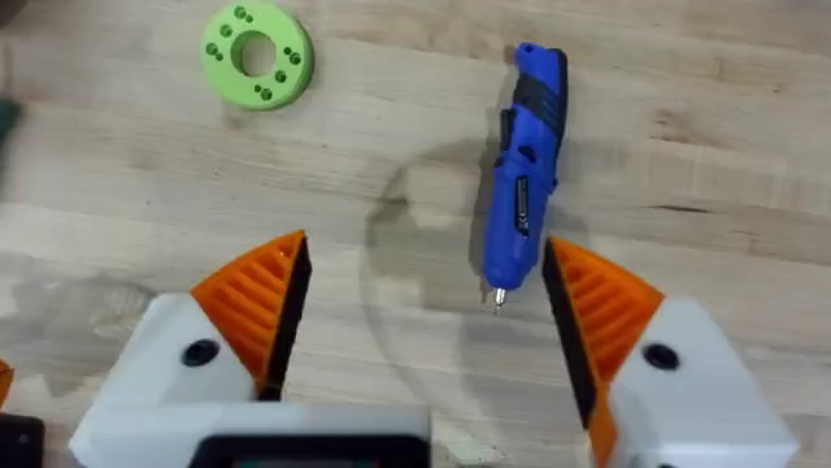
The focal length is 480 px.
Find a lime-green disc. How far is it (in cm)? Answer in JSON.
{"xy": [292, 47], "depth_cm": 39.2}
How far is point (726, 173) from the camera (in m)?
0.425
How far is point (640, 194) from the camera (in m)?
0.427
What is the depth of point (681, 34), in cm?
41.4
